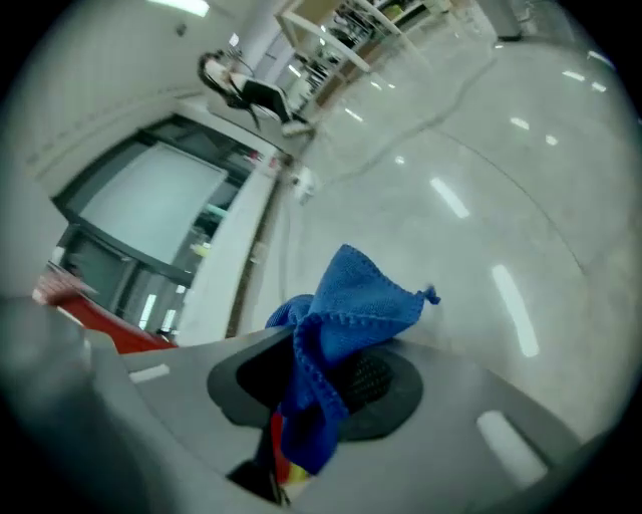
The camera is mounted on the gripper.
the surface at (197, 217) z distance from camera (m): 1.4
the surface at (254, 237) z distance from camera (m): 1.3
the surface at (188, 218) z distance from camera (m): 1.3
the surface at (247, 261) z distance from camera (m): 1.2
the surface at (197, 313) z distance from camera (m): 0.8
